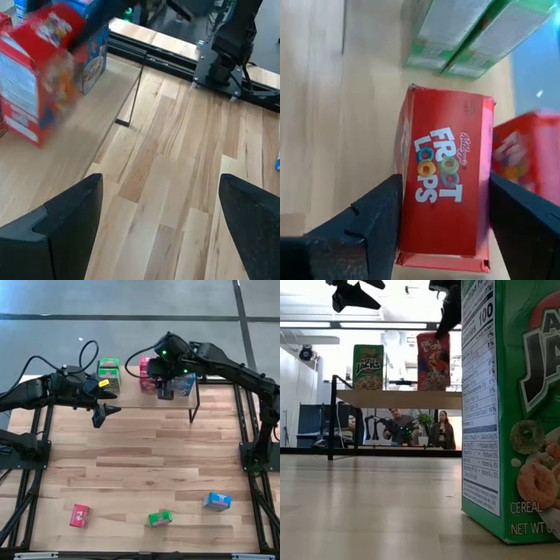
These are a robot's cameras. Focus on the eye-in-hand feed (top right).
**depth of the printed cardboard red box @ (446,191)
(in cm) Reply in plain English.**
It's 9.3 cm away.

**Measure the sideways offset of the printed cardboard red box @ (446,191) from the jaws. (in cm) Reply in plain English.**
Close to 0.2 cm to the left.

